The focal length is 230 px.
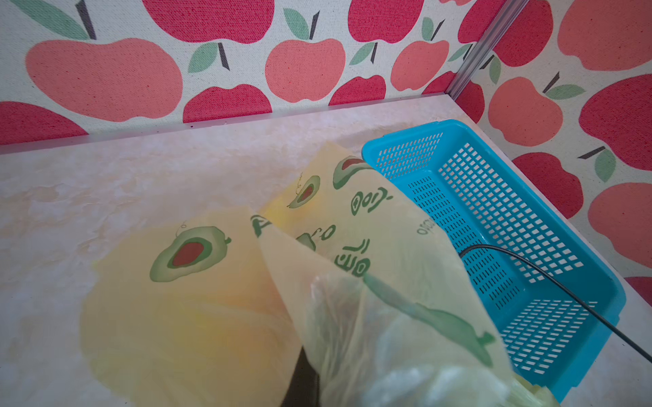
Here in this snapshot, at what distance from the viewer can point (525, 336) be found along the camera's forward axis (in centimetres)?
32.1

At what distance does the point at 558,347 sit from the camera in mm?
279

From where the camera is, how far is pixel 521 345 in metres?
0.308

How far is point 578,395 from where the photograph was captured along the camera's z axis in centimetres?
34.1

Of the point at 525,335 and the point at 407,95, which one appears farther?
the point at 407,95

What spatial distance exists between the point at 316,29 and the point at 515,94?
573mm

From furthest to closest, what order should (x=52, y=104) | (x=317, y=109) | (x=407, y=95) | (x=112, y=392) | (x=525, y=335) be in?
1. (x=407, y=95)
2. (x=317, y=109)
3. (x=52, y=104)
4. (x=525, y=335)
5. (x=112, y=392)

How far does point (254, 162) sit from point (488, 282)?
47.2 centimetres

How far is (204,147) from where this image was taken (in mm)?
425

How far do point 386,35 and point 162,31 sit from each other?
439mm

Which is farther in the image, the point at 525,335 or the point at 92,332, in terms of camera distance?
the point at 525,335

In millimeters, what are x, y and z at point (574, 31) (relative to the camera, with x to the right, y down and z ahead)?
(560, -347, 505)

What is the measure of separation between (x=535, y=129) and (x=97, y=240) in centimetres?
94.7

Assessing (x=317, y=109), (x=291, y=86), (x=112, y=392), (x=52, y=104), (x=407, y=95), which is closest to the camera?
(x=112, y=392)

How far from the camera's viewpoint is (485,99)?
0.693 m

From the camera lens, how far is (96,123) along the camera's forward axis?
1.318ft

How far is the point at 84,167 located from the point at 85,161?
1.1 centimetres

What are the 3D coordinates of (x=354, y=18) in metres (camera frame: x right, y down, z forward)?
(0.067, -0.341, 0.459)

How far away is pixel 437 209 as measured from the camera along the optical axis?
1.524ft

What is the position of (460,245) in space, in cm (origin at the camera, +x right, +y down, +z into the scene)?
(26.5, 8.2, 43.2)

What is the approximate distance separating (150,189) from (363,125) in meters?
0.449

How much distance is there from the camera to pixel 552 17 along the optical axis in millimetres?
529

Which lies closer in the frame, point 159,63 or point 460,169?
point 159,63
